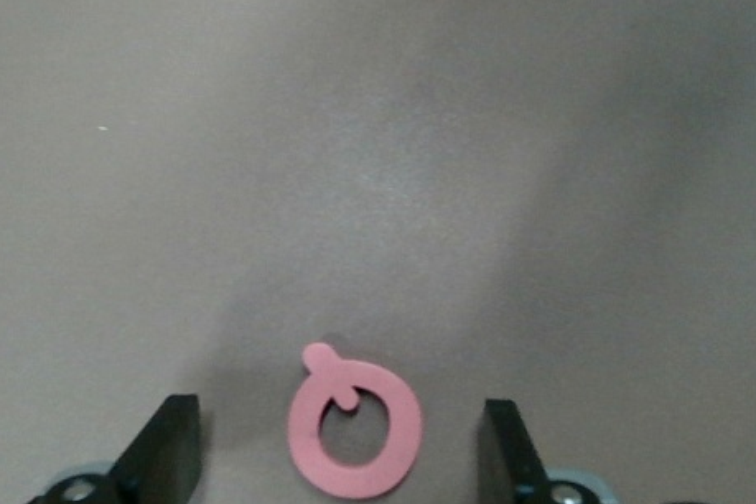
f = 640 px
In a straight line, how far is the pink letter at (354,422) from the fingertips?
Something like 8 mm.
